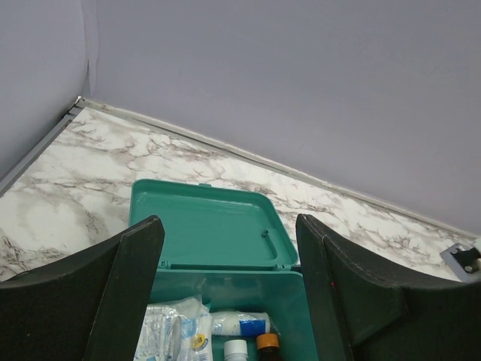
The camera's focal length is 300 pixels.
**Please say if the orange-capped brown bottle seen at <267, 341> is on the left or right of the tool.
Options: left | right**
right

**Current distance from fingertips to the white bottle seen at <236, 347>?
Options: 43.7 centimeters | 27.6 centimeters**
27.6 centimeters

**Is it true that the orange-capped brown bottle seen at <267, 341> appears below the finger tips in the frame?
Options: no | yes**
yes

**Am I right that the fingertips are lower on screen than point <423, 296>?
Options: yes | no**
no

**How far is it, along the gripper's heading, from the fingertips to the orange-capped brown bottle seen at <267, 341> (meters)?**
0.005 meters.

